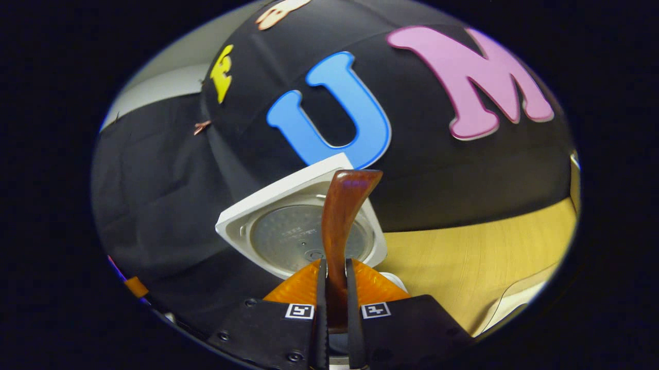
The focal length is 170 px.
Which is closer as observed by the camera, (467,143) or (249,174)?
(467,143)

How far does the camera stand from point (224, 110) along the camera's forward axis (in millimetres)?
412

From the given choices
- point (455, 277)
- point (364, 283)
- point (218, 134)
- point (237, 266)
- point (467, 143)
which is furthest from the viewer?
point (237, 266)

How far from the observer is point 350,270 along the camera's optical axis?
0.370ft

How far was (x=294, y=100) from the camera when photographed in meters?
0.340

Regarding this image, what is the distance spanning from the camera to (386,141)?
31.2 cm

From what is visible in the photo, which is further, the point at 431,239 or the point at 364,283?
the point at 431,239

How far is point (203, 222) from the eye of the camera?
2.016ft

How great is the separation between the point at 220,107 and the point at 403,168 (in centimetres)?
61.9

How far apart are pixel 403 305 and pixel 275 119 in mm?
477

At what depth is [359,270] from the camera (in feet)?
0.375

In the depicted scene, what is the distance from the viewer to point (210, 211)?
1.888 feet

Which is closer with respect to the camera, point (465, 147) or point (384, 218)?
point (465, 147)

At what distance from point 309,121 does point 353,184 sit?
0.334 meters

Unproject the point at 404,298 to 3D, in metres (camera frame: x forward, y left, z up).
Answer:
(0.064, -0.040, -0.066)

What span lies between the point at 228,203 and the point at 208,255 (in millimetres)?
509

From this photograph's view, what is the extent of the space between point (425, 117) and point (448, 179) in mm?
168

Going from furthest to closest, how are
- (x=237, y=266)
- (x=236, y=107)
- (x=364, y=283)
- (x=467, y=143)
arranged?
(x=237, y=266) > (x=236, y=107) > (x=467, y=143) > (x=364, y=283)

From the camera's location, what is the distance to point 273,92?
369 millimetres

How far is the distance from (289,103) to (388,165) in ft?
0.977

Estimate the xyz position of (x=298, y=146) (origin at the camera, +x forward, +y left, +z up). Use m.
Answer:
(0.415, 0.085, 0.130)

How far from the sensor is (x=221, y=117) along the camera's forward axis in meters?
0.422

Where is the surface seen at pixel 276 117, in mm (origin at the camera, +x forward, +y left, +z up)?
(388, 146, 223)
